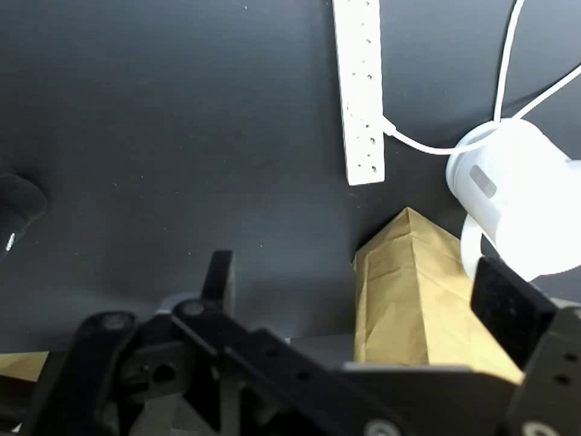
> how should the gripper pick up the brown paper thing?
grip it gently by the sides so the paper doesn't tear or get crushed.
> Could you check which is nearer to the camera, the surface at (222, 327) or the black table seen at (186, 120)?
surface at (222, 327)
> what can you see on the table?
a white power strip, a white kettle-like container, a white cord, a brown paper package and a dark object at the left edge.
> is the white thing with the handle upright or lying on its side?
lying on its side
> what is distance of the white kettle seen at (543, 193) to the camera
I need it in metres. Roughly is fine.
0.48
